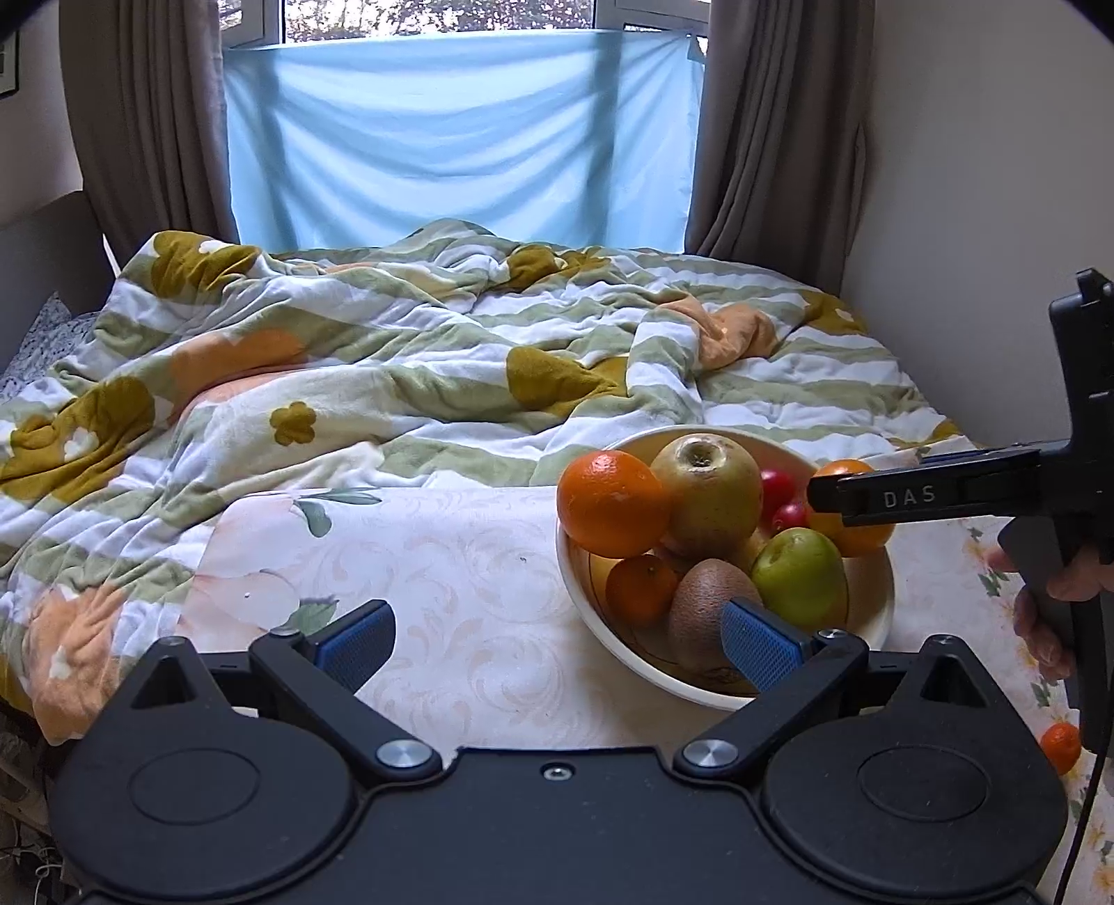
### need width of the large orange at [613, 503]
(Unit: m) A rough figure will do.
0.05

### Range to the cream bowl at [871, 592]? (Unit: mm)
255

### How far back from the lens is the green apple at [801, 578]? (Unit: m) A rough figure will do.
0.24

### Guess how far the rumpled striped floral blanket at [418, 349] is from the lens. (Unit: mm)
750

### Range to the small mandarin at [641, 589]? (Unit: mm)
248

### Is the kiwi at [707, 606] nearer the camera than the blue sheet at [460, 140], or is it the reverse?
kiwi

